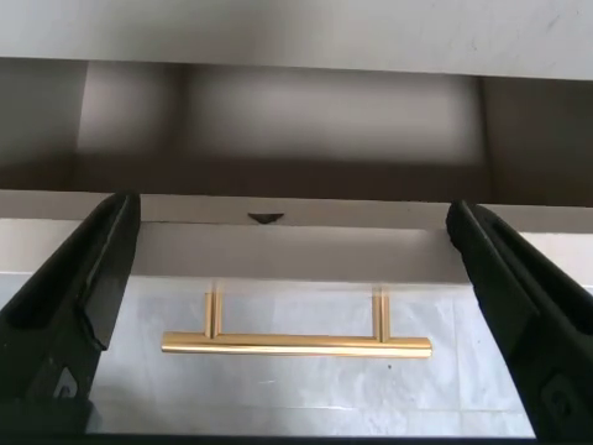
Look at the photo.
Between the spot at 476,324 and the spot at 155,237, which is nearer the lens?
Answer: The spot at 155,237 is closer.
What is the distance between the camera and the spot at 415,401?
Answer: About 63.0 cm from the camera.
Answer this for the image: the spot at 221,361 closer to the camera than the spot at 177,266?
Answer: no
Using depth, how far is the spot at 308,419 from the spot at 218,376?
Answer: Estimated: 15.2 cm.
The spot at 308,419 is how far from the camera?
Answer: Somewhere near 61.3 cm.
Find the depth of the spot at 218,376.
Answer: I'd say 60.2 cm.
